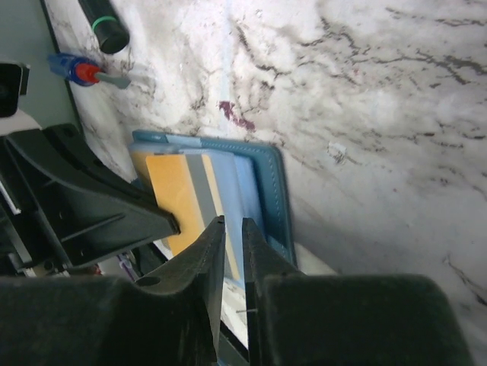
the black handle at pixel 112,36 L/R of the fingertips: left
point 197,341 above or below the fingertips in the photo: below
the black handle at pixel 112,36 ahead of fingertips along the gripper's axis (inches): 4.1
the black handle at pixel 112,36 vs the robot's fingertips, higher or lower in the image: higher
